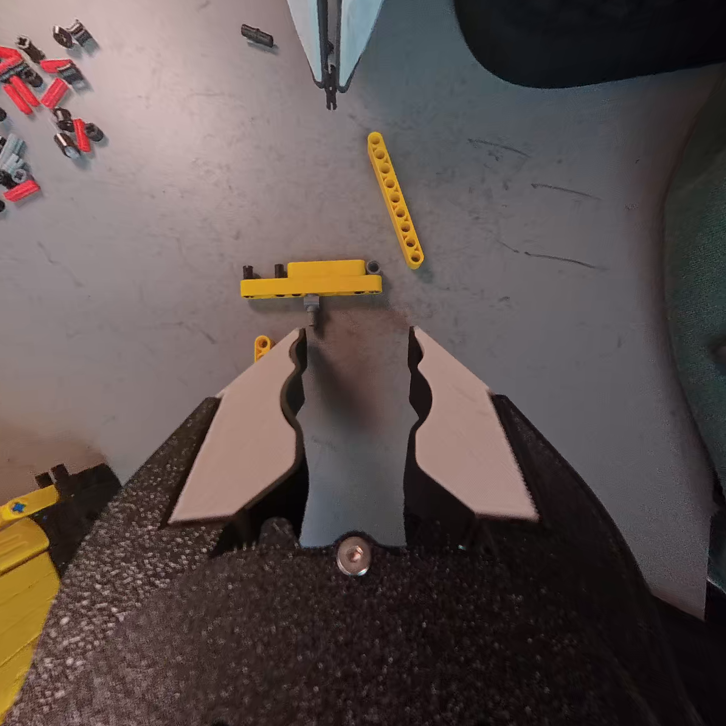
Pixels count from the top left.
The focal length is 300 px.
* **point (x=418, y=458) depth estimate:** 0.074 m.
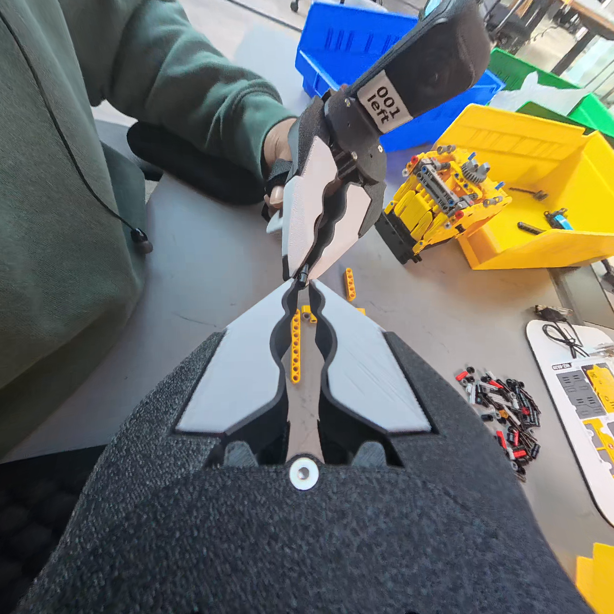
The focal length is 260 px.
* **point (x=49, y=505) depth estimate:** 0.147 m.
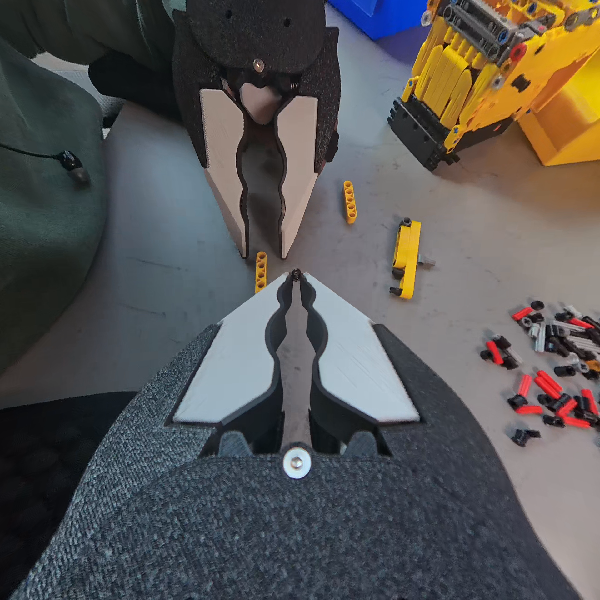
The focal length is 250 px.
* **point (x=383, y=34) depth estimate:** 0.305 m.
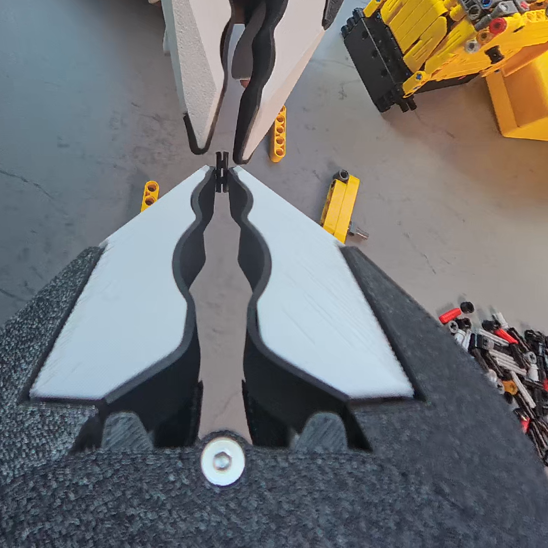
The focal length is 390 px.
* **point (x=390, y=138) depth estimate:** 0.285 m.
